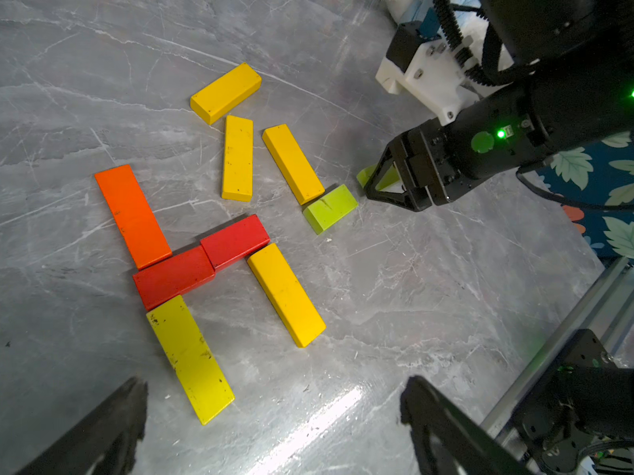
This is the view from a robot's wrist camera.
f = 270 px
Q1. How far are the gripper fingertips from the lime-yellow block at (181, 340)?
A1. 14.0 cm

Q2. Distance of the orange bar at (123, 195) from the lens?
A2. 23.1 cm

Q3. How far must you still advance to be level with the yellow bar at (224, 94)?
A3. 27.6 cm

Q4. How far to the left or right of where the gripper is pointing is the orange bar at (123, 195)?
A4. 13.6 cm left

Q5. Relative to the claw's center line in the wrist camera, how far up or down is the orange bar at (123, 195)?
A5. 1.5 cm up

Q6. How far apart are the jaw tips and the lime green block at (335, 205)?
A6. 22.7 cm

Q7. how far left right up down to get on the yellow bar at (224, 94)
A7. 6.5 cm left; 8.9 cm up

